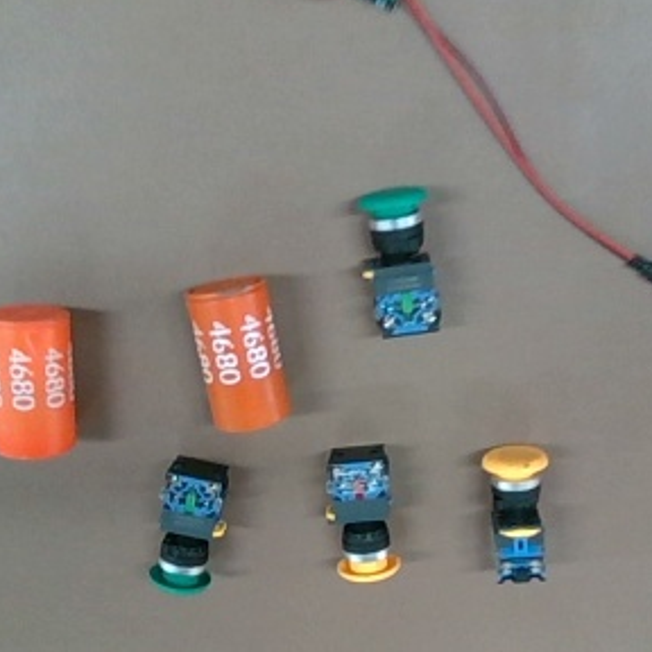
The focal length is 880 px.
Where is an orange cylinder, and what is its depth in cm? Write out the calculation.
Pixel: (236, 345)
Edge pixels: (224, 279), (253, 428)
Size in pixels = sqrt((253 - 224)^2 + (428 - 279)^2) = 152 px
True size ≈ 8.4 cm
Depth = focal length * true size / size in pixels = 880 * 8.4 / 152 = 48.6 cm
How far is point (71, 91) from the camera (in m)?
0.471
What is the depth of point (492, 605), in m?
0.573
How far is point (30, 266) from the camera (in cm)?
50.2
